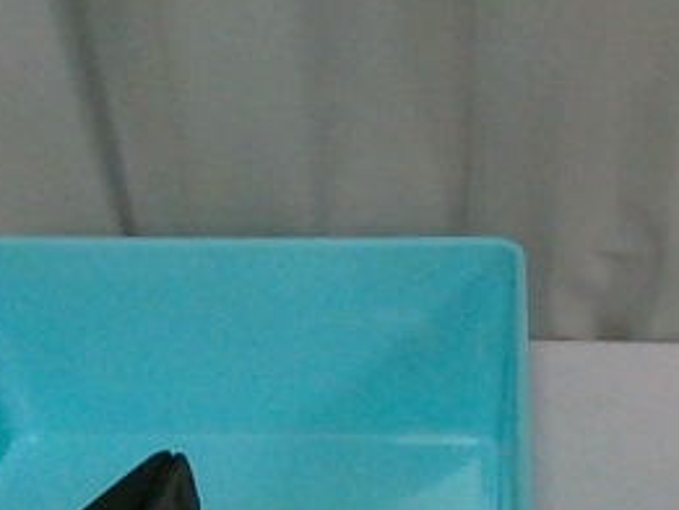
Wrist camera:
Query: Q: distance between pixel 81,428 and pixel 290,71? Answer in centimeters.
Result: 18.8
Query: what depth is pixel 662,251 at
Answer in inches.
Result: 18.9
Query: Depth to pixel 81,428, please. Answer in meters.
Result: 0.492
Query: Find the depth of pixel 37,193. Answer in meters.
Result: 0.498
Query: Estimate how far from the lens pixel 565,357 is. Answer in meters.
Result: 0.517
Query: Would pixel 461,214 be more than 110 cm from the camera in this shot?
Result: no
